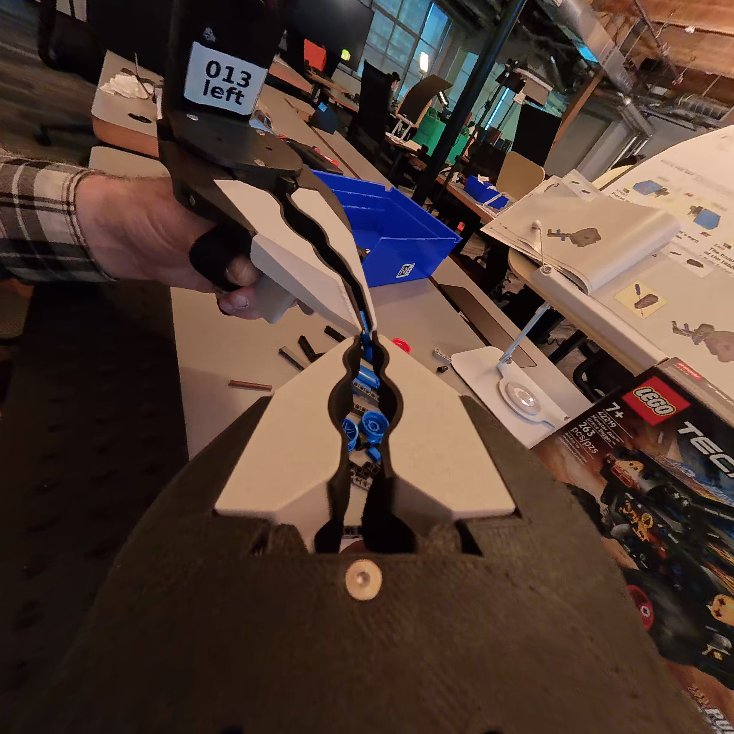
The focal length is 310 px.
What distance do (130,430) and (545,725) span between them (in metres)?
0.261

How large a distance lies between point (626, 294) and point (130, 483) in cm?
50.8

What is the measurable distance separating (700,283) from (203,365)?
544 millimetres

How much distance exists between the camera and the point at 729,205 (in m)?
0.377

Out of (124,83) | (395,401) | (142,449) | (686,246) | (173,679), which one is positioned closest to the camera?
(173,679)

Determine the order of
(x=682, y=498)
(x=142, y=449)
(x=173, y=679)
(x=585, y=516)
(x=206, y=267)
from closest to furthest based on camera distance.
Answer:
(x=173, y=679), (x=585, y=516), (x=206, y=267), (x=142, y=449), (x=682, y=498)

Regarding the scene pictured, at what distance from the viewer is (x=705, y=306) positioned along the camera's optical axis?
33.7cm

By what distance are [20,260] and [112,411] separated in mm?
126

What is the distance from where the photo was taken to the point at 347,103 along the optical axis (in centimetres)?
363.7

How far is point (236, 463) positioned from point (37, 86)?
3.647 meters

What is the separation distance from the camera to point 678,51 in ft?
15.569

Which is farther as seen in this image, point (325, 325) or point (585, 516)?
point (325, 325)

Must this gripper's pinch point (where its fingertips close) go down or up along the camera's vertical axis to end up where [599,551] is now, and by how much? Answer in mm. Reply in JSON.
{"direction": "down", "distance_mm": 49}

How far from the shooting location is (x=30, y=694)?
0.132 metres

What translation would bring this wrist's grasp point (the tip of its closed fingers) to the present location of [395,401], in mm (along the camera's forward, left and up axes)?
(-54, -8, -26)

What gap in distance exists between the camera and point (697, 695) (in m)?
0.244

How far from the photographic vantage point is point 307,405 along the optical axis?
3.56 inches

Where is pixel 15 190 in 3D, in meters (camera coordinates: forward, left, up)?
(0.197, 0.225, 0.113)

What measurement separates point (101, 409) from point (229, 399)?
9.2cm

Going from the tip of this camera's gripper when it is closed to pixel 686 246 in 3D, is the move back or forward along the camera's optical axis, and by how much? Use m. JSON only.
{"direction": "forward", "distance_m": 0.216}

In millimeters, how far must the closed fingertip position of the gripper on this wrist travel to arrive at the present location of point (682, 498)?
285

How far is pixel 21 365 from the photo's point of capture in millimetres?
219

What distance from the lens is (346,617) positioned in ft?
0.148

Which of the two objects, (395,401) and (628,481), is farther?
(628,481)

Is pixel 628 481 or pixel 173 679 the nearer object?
pixel 173 679

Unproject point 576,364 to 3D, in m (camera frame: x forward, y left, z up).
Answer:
(2.545, -1.733, 0.024)

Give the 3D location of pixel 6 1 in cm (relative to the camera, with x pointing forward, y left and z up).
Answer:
(305.0, 357.3, 362.2)
